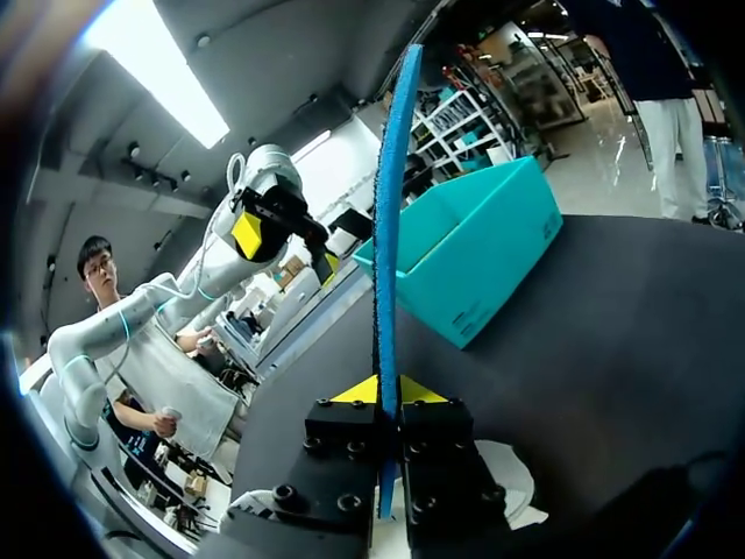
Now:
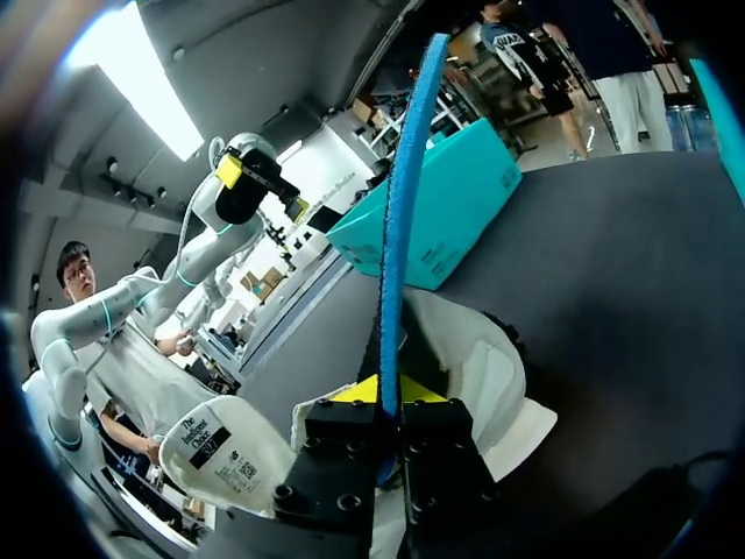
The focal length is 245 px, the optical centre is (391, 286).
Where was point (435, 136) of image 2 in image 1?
[467, 136]
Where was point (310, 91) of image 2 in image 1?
[340, 81]
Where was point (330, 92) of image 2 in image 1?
[360, 83]
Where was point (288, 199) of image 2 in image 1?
[314, 248]
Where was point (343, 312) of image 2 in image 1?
[366, 340]
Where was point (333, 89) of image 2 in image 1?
[363, 80]
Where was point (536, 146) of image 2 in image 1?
[567, 154]
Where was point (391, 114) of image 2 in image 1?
[422, 110]
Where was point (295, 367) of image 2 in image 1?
[314, 387]
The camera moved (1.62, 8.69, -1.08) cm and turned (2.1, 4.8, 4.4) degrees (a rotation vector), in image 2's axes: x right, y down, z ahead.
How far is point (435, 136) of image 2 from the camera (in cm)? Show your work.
In image 1: (467, 136)
Lens distortion: too large to triangulate
Depth ≈ 318.3 cm
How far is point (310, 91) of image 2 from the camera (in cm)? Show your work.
In image 1: (340, 81)
Lens distortion: too large to triangulate
Depth ≈ 366.0 cm
